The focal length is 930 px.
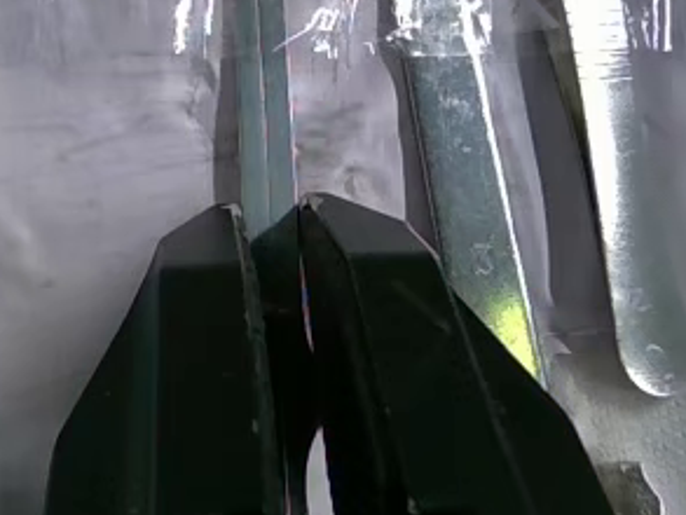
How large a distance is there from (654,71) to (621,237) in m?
0.023

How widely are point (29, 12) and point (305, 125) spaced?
0.039 m

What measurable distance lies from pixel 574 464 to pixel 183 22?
0.072m

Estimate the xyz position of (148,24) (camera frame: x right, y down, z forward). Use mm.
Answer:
(-25, -30, 113)

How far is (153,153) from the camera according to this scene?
0.364 ft

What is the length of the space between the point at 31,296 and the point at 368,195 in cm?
4.2

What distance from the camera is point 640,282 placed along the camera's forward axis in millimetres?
119

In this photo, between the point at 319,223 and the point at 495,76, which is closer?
the point at 319,223

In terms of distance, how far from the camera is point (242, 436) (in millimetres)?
64

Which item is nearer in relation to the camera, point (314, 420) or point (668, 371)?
point (314, 420)

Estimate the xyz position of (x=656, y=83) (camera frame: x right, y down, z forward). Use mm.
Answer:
(40, -23, 124)

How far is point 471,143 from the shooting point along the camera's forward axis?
0.116 meters

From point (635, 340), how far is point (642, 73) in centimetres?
3.4

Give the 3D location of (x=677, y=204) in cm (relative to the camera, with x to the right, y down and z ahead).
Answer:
(4.1, -0.7, 12.2)

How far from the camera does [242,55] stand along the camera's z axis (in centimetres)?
11.3

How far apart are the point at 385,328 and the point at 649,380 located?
55 mm

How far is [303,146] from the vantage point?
0.369ft

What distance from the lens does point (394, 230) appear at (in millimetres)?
88

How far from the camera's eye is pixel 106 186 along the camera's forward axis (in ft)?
0.360

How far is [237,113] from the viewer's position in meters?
0.112
